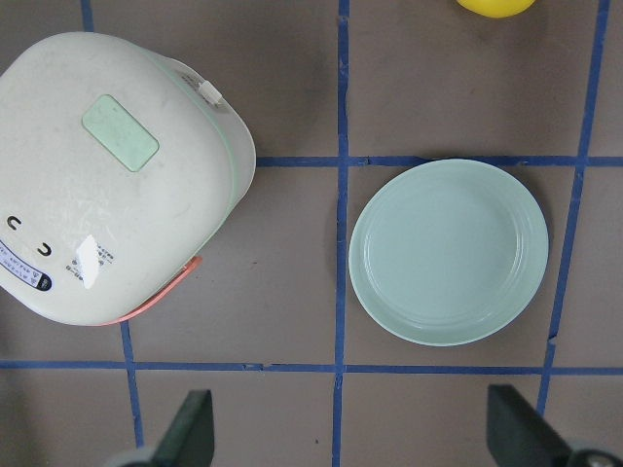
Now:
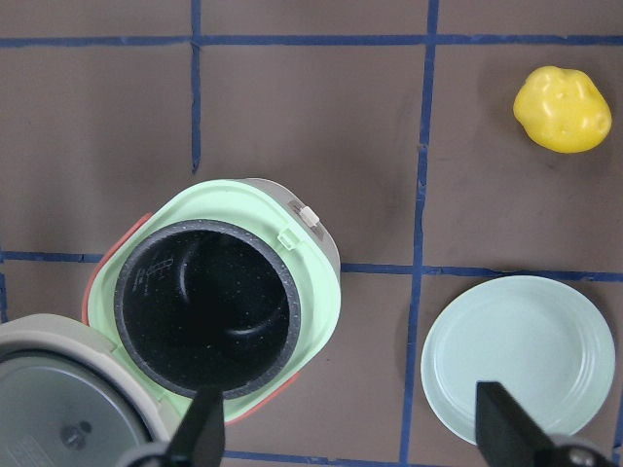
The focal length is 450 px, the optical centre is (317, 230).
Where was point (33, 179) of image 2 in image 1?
out of view
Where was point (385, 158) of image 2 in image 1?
[302, 33]
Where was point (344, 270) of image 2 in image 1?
[263, 164]
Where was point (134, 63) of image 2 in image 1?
out of view
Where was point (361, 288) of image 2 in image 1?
[284, 184]
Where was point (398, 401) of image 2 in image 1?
[330, 302]
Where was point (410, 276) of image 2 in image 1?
[336, 169]
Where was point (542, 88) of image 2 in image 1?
out of view
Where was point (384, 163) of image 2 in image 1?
[301, 40]
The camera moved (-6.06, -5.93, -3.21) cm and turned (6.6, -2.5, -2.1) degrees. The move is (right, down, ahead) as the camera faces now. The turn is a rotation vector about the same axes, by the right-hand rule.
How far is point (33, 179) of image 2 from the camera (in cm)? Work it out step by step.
Same point in image 1: out of view, so can't triangulate
Depth: about 51.0 cm
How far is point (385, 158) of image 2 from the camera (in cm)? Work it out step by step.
Same point in image 1: (302, 33)
Lens distortion: small
Corrected for the turn = (302, 33) rotated by (-6.6, 2.5, 2.1) degrees = (328, 92)
Parallax in y = 92 - 158 = -66 px
Pixels from centre = 92 - 230 = -138 px
Depth = (focal length * move down - pixels from centre * move ahead) / parallax = (450 * (-5.93) - (-138) * (-3.21)) / (-66) = (-2668.5 - 442.98) / (-66) = -3111.48 / (-66) = 47.1 cm
